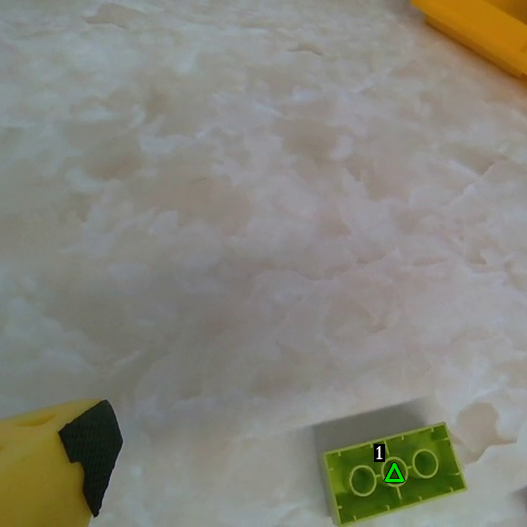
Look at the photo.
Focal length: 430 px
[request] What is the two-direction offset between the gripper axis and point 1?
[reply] 3.3 cm to the right and 10.8 cm down
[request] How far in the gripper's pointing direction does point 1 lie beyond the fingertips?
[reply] Around 7.4 cm
